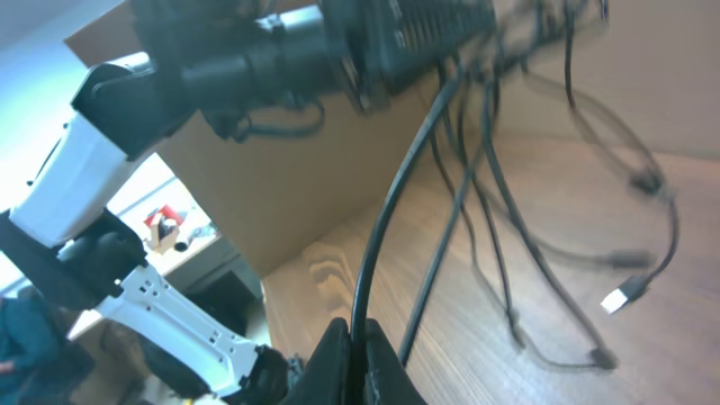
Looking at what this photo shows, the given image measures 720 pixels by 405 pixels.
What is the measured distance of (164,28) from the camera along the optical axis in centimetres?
23.5

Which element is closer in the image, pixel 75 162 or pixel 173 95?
pixel 173 95

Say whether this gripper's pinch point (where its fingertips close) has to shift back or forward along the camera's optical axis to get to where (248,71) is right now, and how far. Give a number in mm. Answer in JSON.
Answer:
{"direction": "forward", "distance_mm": 138}

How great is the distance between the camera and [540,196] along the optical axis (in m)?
0.72

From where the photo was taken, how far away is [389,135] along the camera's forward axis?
1056 millimetres

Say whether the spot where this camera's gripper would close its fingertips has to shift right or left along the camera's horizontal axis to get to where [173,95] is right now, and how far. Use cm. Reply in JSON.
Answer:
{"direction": "left", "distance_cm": 12.4}

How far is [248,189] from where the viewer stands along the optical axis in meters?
0.97

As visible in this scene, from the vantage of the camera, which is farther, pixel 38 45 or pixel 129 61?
pixel 38 45

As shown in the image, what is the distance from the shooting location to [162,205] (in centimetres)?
219.7

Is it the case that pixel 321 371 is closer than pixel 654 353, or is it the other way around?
pixel 321 371

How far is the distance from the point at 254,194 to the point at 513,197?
2.101 feet

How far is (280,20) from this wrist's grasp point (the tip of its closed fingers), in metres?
0.20

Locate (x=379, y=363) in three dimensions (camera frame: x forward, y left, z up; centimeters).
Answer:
(6.7, -0.4, -3.0)

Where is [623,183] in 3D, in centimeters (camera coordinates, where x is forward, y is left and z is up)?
(62.7, -46.4, 3.1)

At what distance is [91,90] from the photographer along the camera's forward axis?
252 mm

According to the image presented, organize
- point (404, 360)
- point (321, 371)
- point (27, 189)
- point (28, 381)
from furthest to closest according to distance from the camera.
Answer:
point (28, 381) > point (404, 360) > point (27, 189) > point (321, 371)

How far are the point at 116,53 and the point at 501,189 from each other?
90.7 centimetres

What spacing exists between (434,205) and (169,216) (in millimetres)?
1773

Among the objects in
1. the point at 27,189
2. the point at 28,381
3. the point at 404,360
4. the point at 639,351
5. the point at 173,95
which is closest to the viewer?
the point at 173,95

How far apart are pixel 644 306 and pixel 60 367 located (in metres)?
2.57

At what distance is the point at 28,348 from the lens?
6.008 ft

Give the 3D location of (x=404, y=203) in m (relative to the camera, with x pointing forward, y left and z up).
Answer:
(0.983, -0.129, -0.003)

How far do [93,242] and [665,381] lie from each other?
62.9 centimetres

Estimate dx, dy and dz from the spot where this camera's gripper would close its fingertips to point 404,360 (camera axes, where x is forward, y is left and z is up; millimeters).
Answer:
(467, -75, -211)

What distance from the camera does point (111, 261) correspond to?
1.324ft

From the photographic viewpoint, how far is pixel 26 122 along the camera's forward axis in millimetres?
1896

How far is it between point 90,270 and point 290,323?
0.49m
